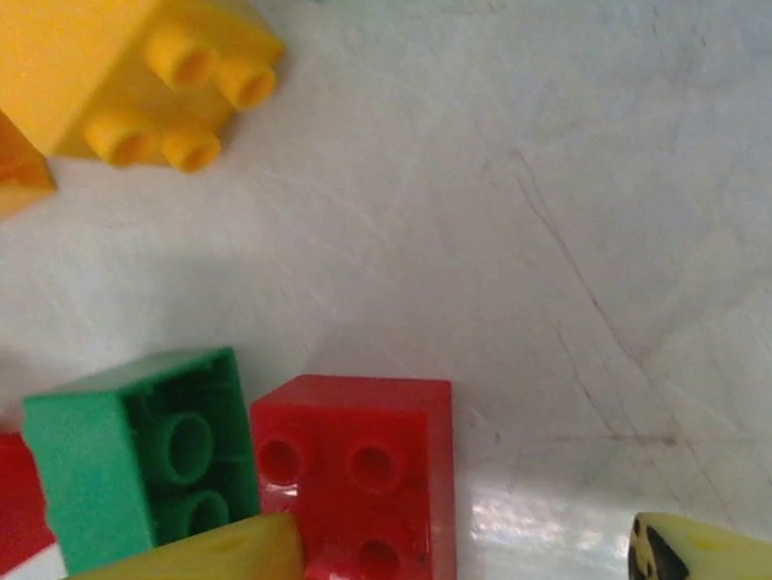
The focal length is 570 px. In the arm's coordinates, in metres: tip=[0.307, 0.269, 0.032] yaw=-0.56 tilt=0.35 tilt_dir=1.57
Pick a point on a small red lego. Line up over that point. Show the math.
Small red lego: at (26, 535)
Going straight down, the gripper lands at: (483, 490)
Error right in the image ≈ -0.097 m
Error up in the image ≈ -0.013 m
Image right, in the arm's axes = (cos(yaw), sin(yaw)) = (cos(-0.56), sin(-0.56)) = (0.847, -0.531)
Image up, in the arm's axes = (-sin(yaw), cos(yaw)) = (0.531, 0.847)
Move = error right × image right + error up × image up = -0.097 × (0.847, -0.531) + (-0.013) × (0.531, 0.847) = (-0.089, 0.040) m
New position = tip + move = (0.307, 0.269) + (-0.089, 0.040) = (0.218, 0.309) m
Length of the move = √((-0.089)² + 0.040²) = 0.098 m
Lined up to begin with (within 0.02 m)? 0.098 ≥ 0.02, so no
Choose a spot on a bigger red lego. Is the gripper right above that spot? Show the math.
Bigger red lego: at (354, 450)
Going straight down, the gripper lands at: (483, 490)
Error right in the image ≈ -0.017 m
Error up in the image ≈ 0.016 m
Image right, in the arm's axes = (cos(yaw), sin(yaw)) = (cos(-0.56), sin(-0.56)) = (0.847, -0.531)
Image up, in the arm's axes = (-sin(yaw), cos(yaw)) = (0.531, 0.847)
Move = error right × image right + error up × image up = -0.017 × (0.847, -0.531) + 0.016 × (0.531, 0.847) = (-0.006, 0.023) m
New position = tip + move = (0.307, 0.269) + (-0.006, 0.023) = (0.301, 0.292) m
Length of the move = √((-0.006)² + 0.023²) = 0.024 m
Lined up (within 0.02 m)? 0.024 ≥ 0.02, so no
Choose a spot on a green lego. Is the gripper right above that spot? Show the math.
Green lego: at (142, 450)
Going straight down, the gripper lands at: (483, 490)
Error right in the image ≈ -0.055 m
Error up in the image ≈ 0.014 m
Image right, in the arm's axes = (cos(yaw), sin(yaw)) = (cos(-0.56), sin(-0.56)) = (0.847, -0.531)
Image up, in the arm's axes = (-sin(yaw), cos(yaw)) = (0.531, 0.847)
Move = error right × image right + error up × image up = -0.055 × (0.847, -0.531) + 0.014 × (0.531, 0.847) = (-0.039, 0.041) m
New position = tip + move = (0.307, 0.269) + (-0.039, 0.041) = (0.268, 0.310) m
Length of the move = √((-0.039)² + 0.041²) = 0.057 m
Lined up (within 0.02 m)? 0.057 ≥ 0.02, so no
